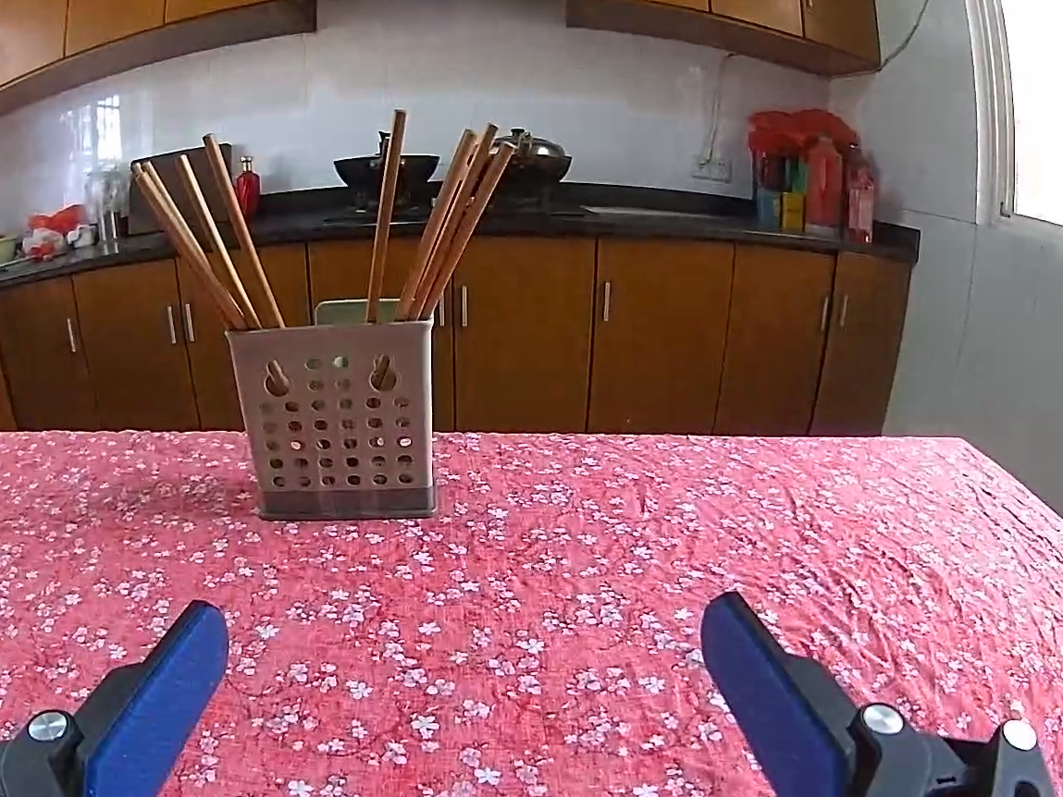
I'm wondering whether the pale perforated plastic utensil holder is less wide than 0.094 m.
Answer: No.
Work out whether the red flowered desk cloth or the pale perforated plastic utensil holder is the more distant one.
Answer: The pale perforated plastic utensil holder.
